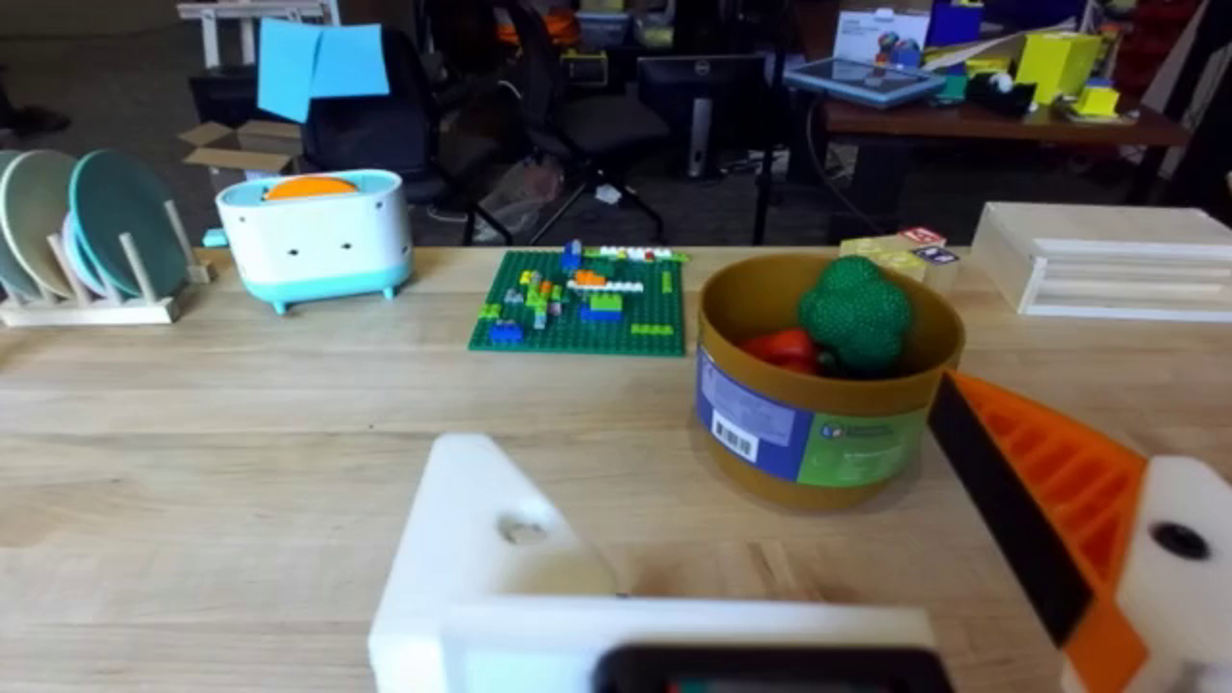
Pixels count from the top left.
Give the depth of the red toy at <782, 347> relative to the camera.
1: 0.413 m
2: 0.864 m
1
Give your best guess for how wide the round green toy at <859, 307> is.
1: 0.031 m
2: 0.065 m
2
Depth check: which is nearer the camera, the round green toy at <859, 307> or the holder at <139, 305>?
1: the round green toy
2: the holder
1
